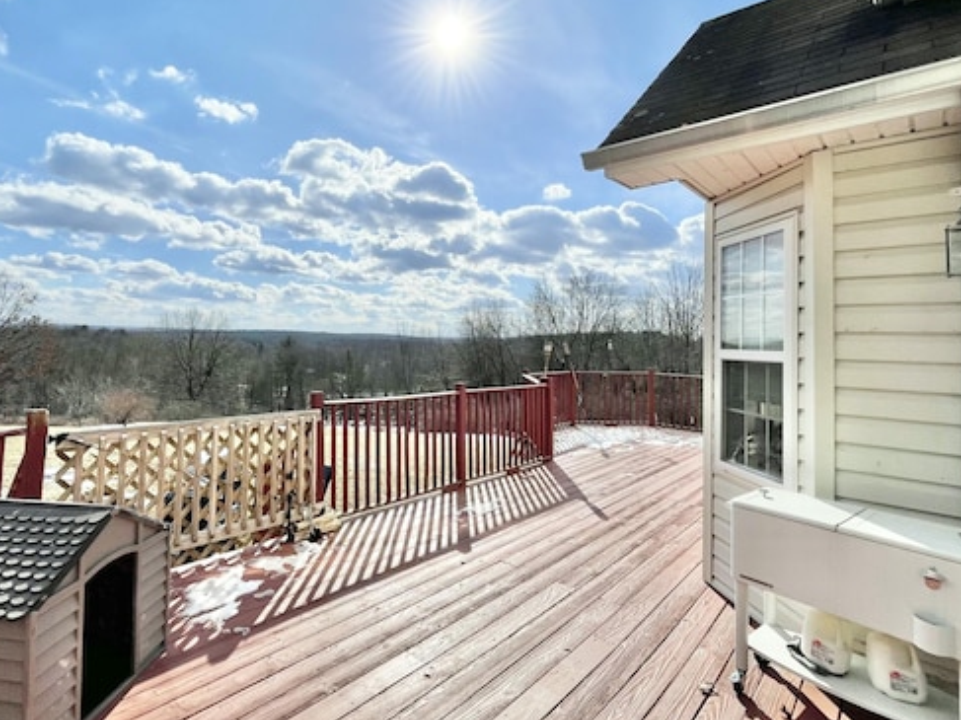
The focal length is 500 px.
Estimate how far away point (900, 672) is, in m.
1.826
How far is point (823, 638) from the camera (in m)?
1.975
